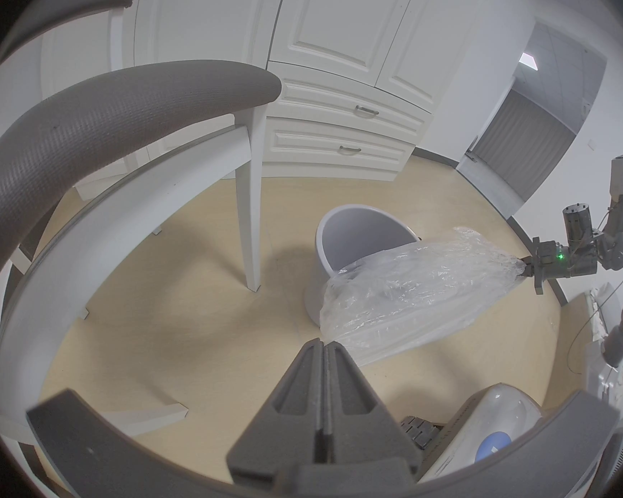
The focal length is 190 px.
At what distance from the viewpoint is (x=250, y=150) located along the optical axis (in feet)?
0.59

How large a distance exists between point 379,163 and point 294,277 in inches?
29.24

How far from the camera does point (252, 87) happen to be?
0.345ft

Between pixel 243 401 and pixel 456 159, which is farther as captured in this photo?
pixel 456 159

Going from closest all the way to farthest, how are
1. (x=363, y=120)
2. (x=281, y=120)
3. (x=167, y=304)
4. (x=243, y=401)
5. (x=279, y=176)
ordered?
(x=243, y=401), (x=167, y=304), (x=281, y=120), (x=363, y=120), (x=279, y=176)

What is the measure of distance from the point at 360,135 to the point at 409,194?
1.630 ft

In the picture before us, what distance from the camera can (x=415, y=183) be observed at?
1122mm

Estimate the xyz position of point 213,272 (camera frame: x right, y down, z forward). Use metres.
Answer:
(-0.258, 0.062, 0.455)

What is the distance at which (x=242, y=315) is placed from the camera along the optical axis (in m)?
0.41

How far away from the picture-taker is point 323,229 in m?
0.30

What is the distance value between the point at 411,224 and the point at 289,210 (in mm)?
562

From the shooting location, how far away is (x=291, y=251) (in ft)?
1.81

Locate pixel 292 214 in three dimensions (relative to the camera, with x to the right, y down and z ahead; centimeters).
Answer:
(-6.8, -12.1, 65.1)

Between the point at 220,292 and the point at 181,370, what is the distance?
0.20 m

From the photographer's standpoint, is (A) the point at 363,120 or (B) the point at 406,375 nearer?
(B) the point at 406,375

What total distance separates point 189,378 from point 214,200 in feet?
1.81

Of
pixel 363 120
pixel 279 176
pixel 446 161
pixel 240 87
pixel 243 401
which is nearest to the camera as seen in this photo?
pixel 240 87

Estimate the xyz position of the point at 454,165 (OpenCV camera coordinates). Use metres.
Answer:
(1.794, -1.056, 1.833)

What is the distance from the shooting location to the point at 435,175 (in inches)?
54.12

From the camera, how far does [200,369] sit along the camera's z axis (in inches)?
12.41

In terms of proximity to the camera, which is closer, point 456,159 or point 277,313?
point 277,313

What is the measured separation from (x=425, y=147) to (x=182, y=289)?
2106 mm

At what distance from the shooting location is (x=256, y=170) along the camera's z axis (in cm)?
21.2
